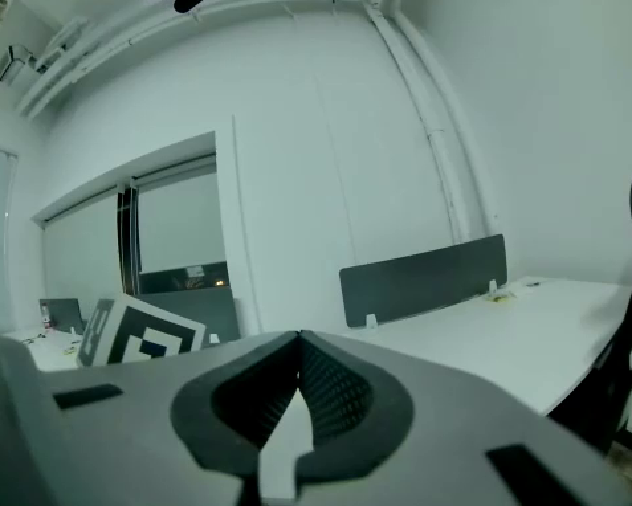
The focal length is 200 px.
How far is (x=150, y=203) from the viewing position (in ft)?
3.261

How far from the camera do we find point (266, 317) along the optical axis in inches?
33.63

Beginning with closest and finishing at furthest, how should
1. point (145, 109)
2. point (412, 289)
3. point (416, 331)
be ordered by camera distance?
point (416, 331) → point (412, 289) → point (145, 109)

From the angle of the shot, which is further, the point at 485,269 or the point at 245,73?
the point at 245,73

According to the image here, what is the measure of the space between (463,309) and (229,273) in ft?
3.195

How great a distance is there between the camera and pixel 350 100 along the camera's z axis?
34.41 inches

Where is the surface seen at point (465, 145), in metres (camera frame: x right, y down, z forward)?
(0.791, -0.541, 0.835)

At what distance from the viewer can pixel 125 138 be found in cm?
82.5

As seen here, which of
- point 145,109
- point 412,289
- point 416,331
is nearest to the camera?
point 416,331

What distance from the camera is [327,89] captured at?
0.870 metres

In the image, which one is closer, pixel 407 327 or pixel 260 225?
pixel 407 327

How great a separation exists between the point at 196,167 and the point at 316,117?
733 millimetres

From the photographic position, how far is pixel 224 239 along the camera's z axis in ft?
2.734

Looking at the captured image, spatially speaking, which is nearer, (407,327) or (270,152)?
(407,327)

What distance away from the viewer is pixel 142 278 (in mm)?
993

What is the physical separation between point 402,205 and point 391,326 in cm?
53.1

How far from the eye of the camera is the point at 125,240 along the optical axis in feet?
3.216

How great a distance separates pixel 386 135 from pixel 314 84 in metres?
0.479

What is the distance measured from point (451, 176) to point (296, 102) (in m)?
0.841

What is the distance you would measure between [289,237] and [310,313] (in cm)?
34.1

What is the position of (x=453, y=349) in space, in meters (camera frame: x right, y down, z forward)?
(0.384, 0.273, 0.486)

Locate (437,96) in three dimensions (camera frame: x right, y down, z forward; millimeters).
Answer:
(725, -885, 873)

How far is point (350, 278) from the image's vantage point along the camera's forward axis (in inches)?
29.30
